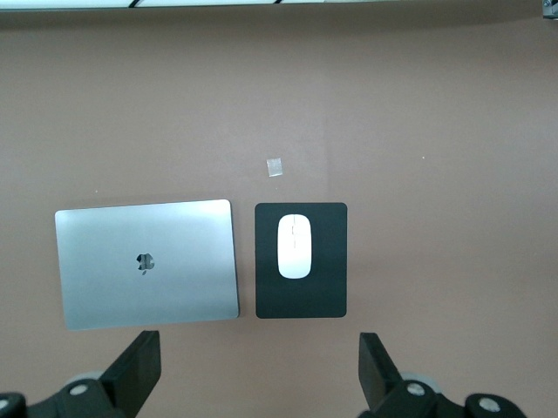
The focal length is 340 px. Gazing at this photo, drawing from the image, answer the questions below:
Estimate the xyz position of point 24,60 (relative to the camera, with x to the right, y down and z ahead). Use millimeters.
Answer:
(-442, -263, 578)

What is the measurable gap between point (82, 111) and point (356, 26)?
50.1 centimetres

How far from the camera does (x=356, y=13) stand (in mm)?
587

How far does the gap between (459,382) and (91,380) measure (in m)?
0.69

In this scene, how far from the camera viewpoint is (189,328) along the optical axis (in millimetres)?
604

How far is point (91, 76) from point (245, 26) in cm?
28.0

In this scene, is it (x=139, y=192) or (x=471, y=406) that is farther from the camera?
(x=139, y=192)

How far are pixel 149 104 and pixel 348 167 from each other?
1.197 ft

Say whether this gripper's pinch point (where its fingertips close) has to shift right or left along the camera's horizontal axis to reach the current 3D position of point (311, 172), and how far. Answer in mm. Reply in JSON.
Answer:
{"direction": "right", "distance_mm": 63}

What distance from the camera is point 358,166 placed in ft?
1.97

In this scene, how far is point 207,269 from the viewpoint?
0.59 metres

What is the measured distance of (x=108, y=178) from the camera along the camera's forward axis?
590 mm

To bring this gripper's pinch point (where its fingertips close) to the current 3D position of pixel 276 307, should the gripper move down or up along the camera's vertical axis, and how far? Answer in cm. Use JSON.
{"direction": "down", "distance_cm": 10.8}

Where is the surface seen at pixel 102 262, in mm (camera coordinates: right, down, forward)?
(-313, 87, 586)

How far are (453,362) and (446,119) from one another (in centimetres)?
44.5

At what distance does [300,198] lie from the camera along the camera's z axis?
599mm

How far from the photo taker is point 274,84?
0.59 metres

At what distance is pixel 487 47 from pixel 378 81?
205 millimetres

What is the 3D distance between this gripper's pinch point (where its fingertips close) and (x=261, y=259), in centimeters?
43.8

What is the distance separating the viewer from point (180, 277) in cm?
59.0

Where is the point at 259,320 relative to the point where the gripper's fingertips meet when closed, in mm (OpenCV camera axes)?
(-30, 131, 443)

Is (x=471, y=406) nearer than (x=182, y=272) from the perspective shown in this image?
Yes

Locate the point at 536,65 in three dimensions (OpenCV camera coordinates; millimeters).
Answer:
(455, -263, 598)

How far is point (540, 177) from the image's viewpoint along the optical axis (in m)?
0.61
